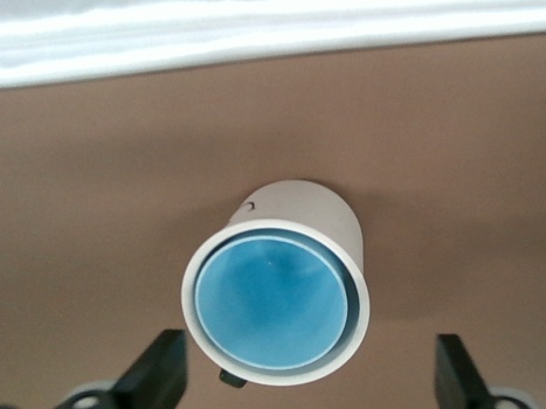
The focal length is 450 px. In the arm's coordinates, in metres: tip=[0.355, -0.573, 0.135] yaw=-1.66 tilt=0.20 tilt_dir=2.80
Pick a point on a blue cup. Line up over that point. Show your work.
Blue cup: at (270, 295)
Where the gripper would land: (323, 288)
Error right in the picture ≈ -0.027 m
Error up in the picture ≈ -0.005 m
Picture right, in the arm's axes = (cos(yaw), sin(yaw)) = (cos(-1.66), sin(-1.66)) = (-0.089, -0.996)
Picture up, in the arm's axes = (-sin(yaw), cos(yaw)) = (0.996, -0.089)
Move = error right × picture right + error up × picture up = -0.027 × (-0.089, -0.996) + (-0.005) × (0.996, -0.089) = (-0.003, 0.027) m
Target = tip + move = (0.355, -0.573) + (-0.003, 0.027) = (0.352, -0.546) m
Length of the move = √((-0.003)² + 0.027²) = 0.027 m
Lined up already (within 0.02 m)? 0.027 ≥ 0.02, so no
